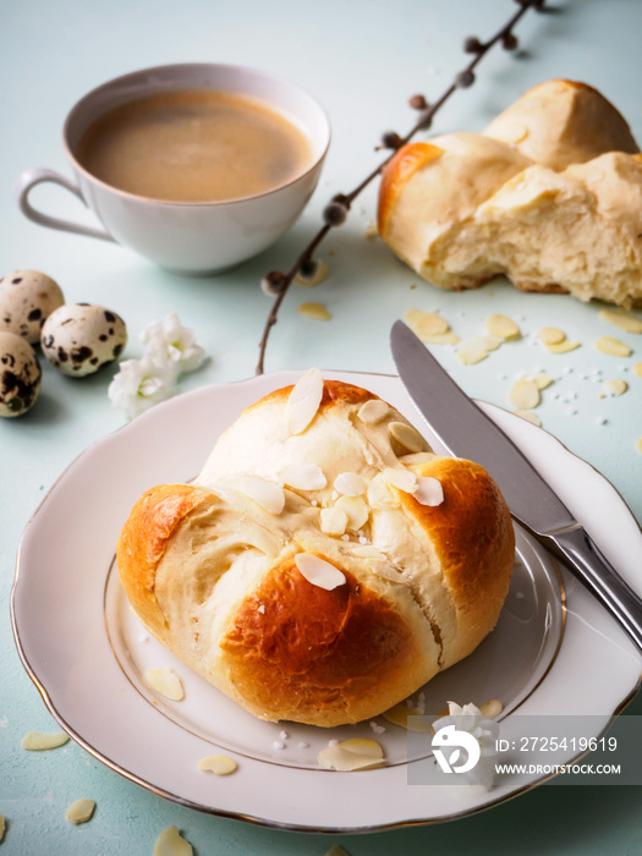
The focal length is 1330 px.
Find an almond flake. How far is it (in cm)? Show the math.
Position in the image: (303, 401)
Opposite edges: (291, 433), (317, 368)
Apparent size = sqrt((317 - 291)^2 + (433 - 368)^2) = 70 px
Physical size ≈ 2.1 cm
Distance from the camera = focal length * physical size / apparent size = 1330 * 2.1 / 70 = 39.9 cm
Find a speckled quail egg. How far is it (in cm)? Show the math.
Position in the image: (82, 338)
Opposite edges: (40, 345), (126, 330)
Apparent size = sqrt((126 - 40)^2 + (345 - 330)^2) = 87 px
Physical size ≈ 3.3 cm
Distance from the camera = focal length * physical size / apparent size = 1330 * 3.3 / 87 = 50.4 cm
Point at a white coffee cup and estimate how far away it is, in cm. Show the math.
Position in the image: (186, 220)
Opposite edges: (20, 206), (325, 152)
Apparent size = sqrt((325 - 20)^2 + (206 - 152)^2) = 310 px
Physical size ≈ 12.7 cm
Distance from the camera = focal length * physical size / apparent size = 1330 * 12.7 / 310 = 54.5 cm
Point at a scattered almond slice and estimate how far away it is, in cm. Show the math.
Position in the image: (351, 755)
Opposite edges: (317, 758), (383, 751)
Apparent size = sqrt((383 - 317)^2 + (758 - 751)^2) = 66 px
Physical size ≈ 1.8 cm
Distance from the camera = focal length * physical size / apparent size = 1330 * 1.8 / 66 = 36.3 cm
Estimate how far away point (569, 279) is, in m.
0.553
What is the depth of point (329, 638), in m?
0.355
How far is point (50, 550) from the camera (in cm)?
41.3
